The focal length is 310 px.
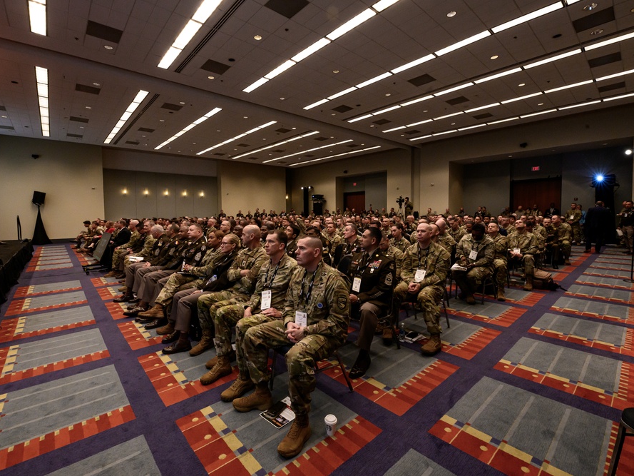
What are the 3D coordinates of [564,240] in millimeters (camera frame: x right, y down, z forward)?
(6851, 78, 8434)

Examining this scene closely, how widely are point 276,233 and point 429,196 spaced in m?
16.8

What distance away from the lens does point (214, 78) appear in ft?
29.4

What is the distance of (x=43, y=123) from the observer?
1322 cm

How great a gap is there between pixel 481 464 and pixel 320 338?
50.7 inches

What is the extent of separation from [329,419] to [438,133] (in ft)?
53.1

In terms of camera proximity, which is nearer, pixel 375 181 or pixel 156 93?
pixel 156 93

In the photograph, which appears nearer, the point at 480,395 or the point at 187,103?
the point at 480,395

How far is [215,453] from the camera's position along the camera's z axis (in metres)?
2.09

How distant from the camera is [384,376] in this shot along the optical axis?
301 centimetres

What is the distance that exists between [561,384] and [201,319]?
367cm

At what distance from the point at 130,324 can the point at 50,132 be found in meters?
15.2

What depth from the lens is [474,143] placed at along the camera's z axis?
16008mm

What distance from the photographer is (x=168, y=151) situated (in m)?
19.6

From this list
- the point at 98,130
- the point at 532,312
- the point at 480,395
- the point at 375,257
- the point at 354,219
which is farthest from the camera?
the point at 98,130

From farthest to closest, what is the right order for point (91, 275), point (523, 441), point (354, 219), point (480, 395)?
point (354, 219)
point (91, 275)
point (480, 395)
point (523, 441)

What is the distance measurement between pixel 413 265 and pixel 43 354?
15.3 feet

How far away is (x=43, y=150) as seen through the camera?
1646cm

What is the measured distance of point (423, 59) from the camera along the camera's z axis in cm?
781

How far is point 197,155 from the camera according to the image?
2065 cm

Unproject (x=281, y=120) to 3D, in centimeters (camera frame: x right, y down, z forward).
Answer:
(-147, -487, 1284)

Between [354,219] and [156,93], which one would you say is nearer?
[156,93]

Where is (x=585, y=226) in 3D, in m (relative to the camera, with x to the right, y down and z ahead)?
(10.12, -0.43, 11.49)
